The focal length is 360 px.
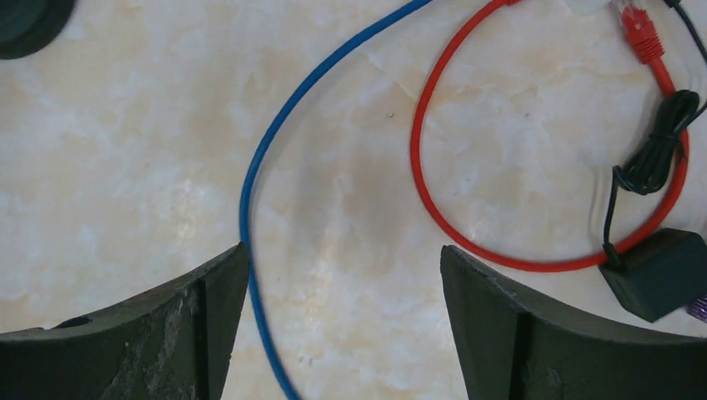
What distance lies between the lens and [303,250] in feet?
0.788

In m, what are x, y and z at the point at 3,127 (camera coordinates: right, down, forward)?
(-0.238, -0.051, 0.242)

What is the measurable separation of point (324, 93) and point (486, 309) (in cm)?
17.5

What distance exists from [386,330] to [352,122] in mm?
139

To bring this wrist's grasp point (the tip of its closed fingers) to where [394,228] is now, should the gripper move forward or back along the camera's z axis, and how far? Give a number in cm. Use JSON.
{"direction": "forward", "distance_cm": 8.8}

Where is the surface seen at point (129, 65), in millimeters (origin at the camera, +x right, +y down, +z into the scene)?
(-148, -91, 236)

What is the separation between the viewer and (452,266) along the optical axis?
131 millimetres

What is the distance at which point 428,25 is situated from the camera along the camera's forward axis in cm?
22.6

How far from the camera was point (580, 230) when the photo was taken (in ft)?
0.760

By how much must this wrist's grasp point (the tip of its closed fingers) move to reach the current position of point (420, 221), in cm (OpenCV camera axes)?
(4.8, -0.8, 8.7)

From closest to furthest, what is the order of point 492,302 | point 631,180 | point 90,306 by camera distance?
point 492,302 < point 631,180 < point 90,306

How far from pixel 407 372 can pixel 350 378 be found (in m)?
0.039

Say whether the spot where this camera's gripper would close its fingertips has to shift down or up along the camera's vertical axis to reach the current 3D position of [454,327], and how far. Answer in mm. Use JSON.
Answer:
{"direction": "down", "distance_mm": 24}

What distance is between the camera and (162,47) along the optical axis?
234mm

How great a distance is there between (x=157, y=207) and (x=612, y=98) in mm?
304

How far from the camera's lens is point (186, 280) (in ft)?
0.331

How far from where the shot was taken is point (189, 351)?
93 mm

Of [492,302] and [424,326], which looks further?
[424,326]

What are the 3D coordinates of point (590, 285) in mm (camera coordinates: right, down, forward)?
(155, 54, 234)

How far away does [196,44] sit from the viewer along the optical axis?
233 mm

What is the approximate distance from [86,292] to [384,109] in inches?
9.47

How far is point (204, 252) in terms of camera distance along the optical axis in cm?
24.3

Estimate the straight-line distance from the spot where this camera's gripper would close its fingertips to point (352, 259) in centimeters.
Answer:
9.2

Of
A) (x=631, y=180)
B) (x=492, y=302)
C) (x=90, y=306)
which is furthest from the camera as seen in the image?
(x=90, y=306)

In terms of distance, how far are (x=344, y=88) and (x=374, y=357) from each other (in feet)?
0.588

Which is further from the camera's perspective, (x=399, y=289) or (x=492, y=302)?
(x=399, y=289)
